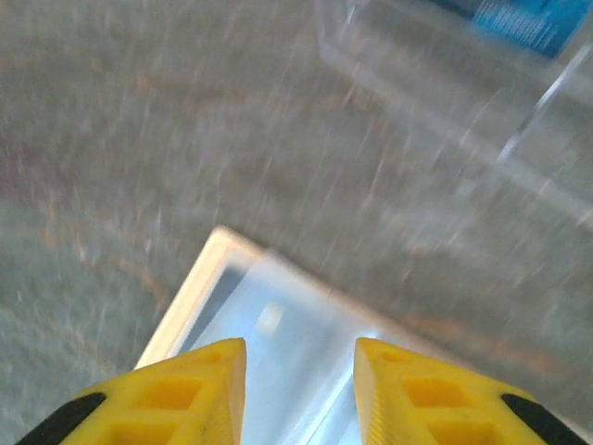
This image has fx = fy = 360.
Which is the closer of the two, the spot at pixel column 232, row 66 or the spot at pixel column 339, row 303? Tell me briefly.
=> The spot at pixel column 339, row 303.
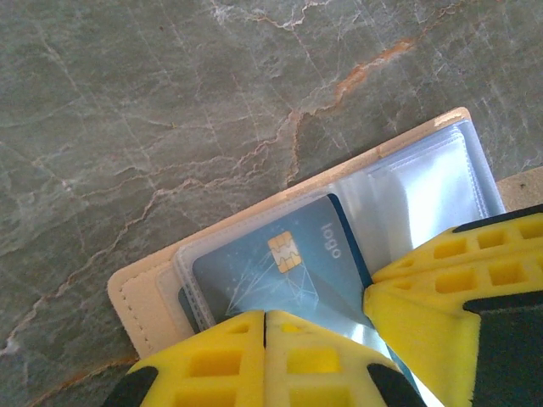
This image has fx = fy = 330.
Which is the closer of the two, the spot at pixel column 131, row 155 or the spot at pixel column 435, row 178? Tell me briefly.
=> The spot at pixel column 131, row 155.
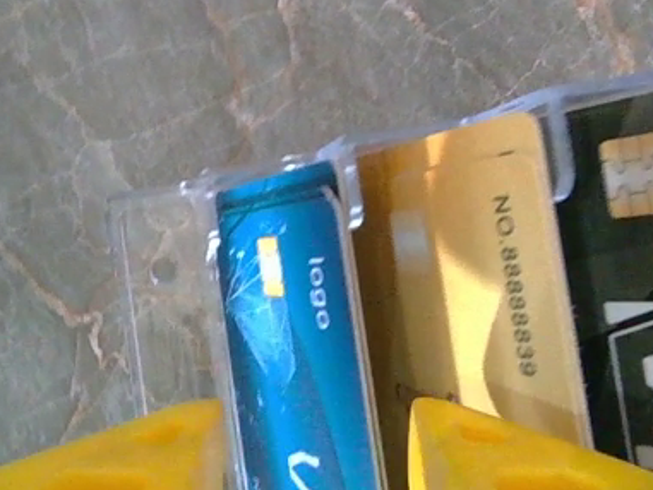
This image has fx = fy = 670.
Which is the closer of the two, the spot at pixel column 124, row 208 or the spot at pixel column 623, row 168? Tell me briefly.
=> The spot at pixel column 623, row 168.
